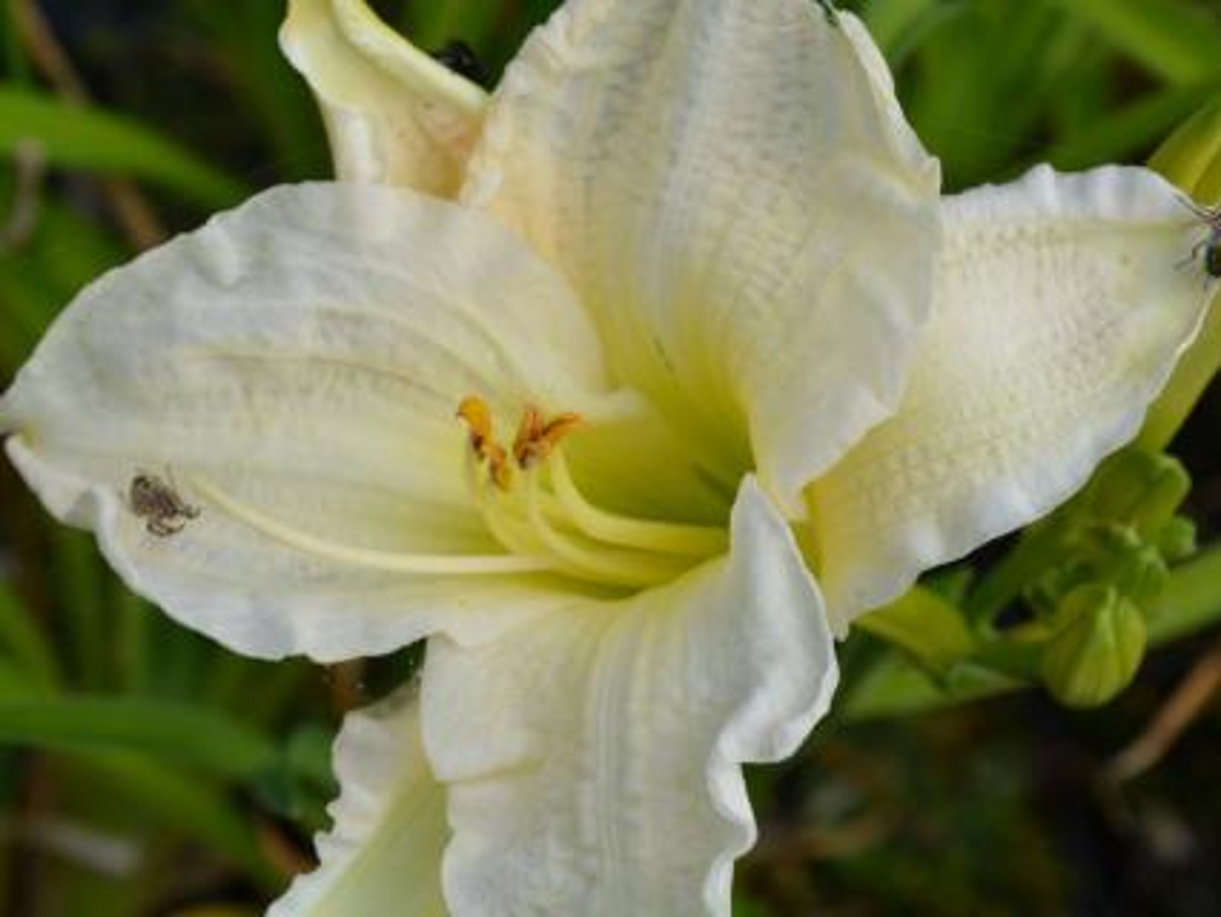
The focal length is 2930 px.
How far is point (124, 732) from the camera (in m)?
0.383
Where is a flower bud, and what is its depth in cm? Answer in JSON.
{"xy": [1210, 179], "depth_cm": 32.8}
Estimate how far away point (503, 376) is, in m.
0.340
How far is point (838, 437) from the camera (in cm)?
30.6
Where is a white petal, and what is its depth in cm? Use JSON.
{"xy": [1016, 373], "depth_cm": 30.7}
